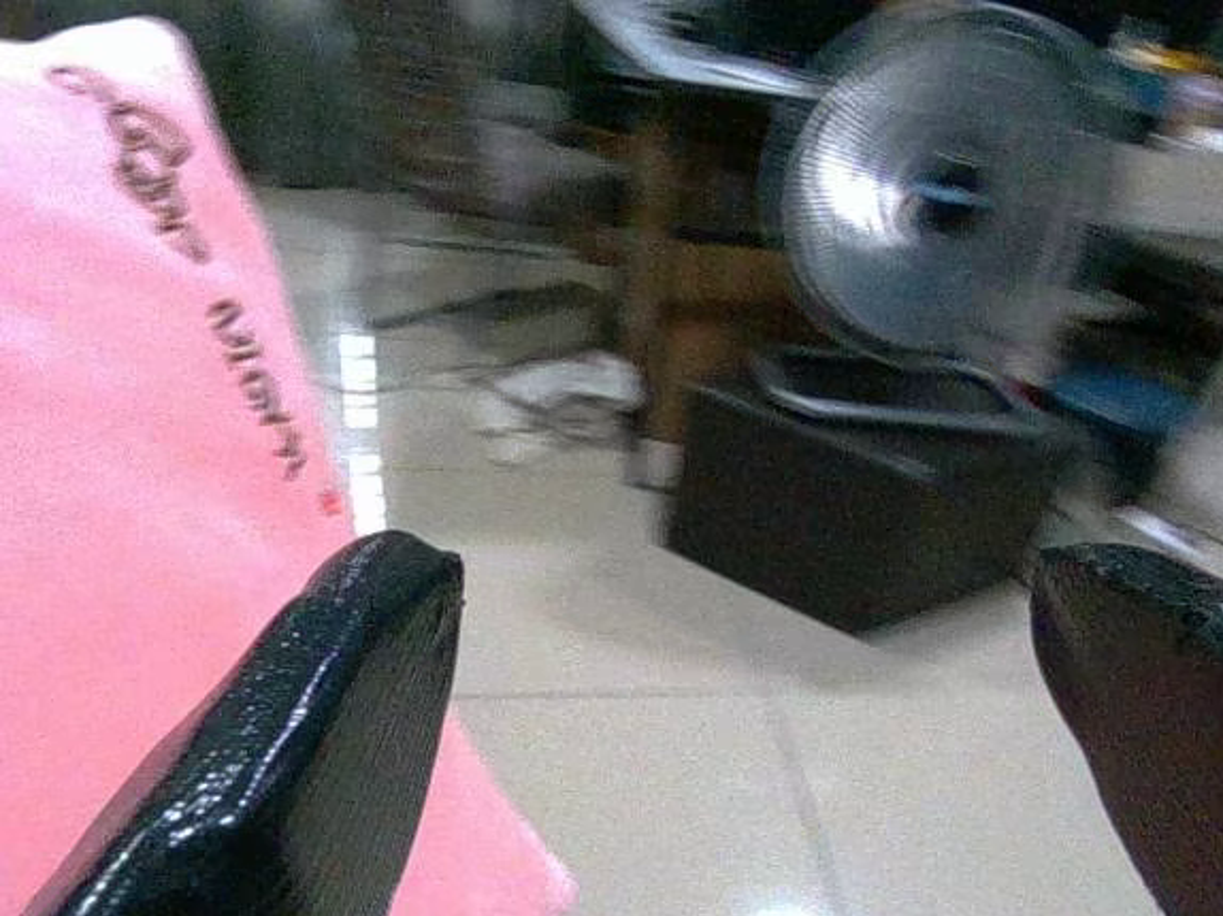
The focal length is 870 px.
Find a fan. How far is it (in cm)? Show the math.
Location: (934, 192)
Endpoints: (765, 207), (1084, 223)
Size in the image = √((1084 - 765)² + (223 - 207)²) = 319 px
Real size ≈ 39.8 cm
Depth = focal length × real size / size in the image = 870 × 39.8 / 319 = 108.5 cm
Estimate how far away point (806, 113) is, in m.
1.103
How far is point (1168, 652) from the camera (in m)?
0.075
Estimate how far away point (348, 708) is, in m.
0.069
